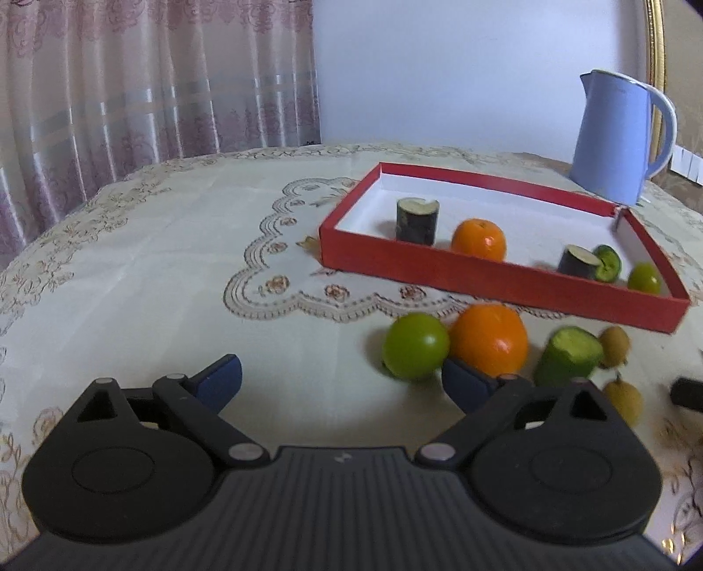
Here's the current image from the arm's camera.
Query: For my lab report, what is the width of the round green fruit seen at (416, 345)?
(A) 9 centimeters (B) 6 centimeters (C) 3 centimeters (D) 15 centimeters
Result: (C) 3 centimeters
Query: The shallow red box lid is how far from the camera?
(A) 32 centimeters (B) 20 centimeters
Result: (A) 32 centimeters
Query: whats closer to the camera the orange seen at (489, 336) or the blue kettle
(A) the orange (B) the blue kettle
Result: (A) the orange
